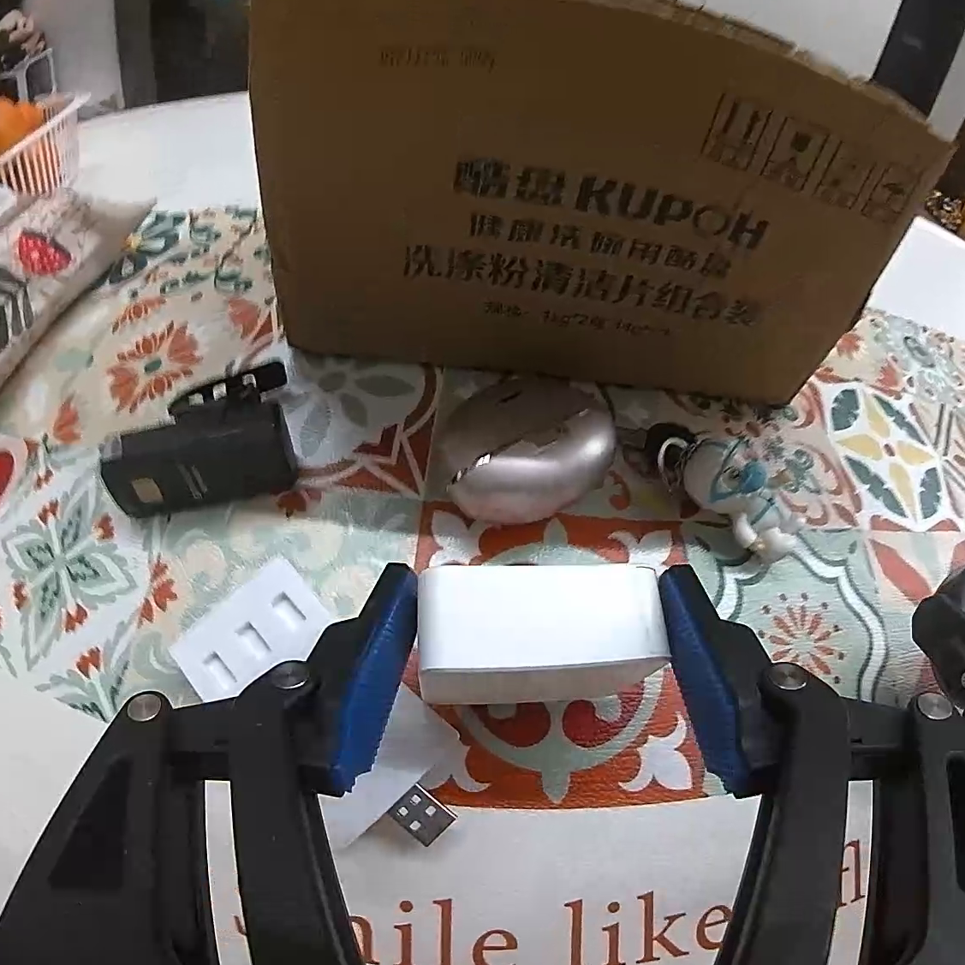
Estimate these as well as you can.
Q: To move the view from the white charger plug at pixel [540, 630] over to the white plastic insert, should the frame pan left or right?
A: Left
Q: Suppose a bug flipped the camera feed horizontally. Would the white plastic insert then show up to the left or right of the white charger plug at pixel [540, 630]?
A: Right
Q: First claim: the USB plug at pixel [419, 810] is not nearer the camera than the silver mouse. Second claim: the silver mouse is not nearer the camera than the USB plug at pixel [419, 810]. Which is accurate, the second claim or the first claim?
A: The second claim
Q: If the image is read out row by row starting from the top, is the silver mouse reached before the white charger plug at pixel [540, 630]?
A: Yes
